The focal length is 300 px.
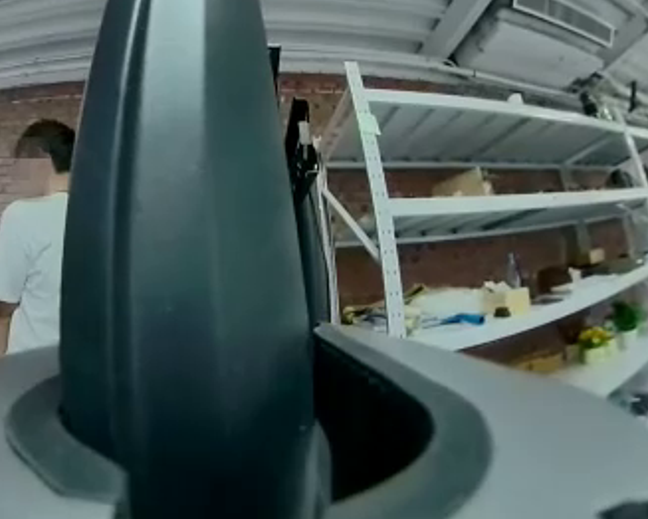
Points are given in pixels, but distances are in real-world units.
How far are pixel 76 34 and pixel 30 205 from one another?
1805mm

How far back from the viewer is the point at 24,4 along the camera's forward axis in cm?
79.9

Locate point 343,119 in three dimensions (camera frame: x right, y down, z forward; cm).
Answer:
(10.2, -57.4, 118.1)

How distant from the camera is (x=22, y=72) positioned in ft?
3.332

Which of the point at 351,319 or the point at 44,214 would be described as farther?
the point at 351,319

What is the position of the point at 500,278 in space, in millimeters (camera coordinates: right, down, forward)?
(1070, 148, 1826)

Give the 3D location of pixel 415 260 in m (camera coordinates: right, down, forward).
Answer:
(0.491, 0.014, 1.677)

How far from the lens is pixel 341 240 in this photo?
1515 mm

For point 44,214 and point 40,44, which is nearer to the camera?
point 44,214

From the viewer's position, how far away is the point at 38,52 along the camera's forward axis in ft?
3.922

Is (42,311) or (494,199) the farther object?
(494,199)

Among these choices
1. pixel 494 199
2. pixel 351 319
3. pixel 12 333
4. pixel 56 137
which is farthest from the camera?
pixel 351 319

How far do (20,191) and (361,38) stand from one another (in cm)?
249.6

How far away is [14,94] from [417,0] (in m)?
2.849

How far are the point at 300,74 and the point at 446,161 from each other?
1.059m

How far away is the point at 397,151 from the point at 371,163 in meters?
0.694

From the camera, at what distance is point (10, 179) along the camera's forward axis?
3.565 ft

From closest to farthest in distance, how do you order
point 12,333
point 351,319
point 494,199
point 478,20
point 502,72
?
point 12,333 < point 494,199 < point 351,319 < point 478,20 < point 502,72

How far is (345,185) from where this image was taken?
1.608m

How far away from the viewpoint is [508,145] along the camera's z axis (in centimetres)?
159.1

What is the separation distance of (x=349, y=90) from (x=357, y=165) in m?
0.633

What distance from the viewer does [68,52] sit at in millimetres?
1266

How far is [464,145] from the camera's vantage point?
1.530 metres
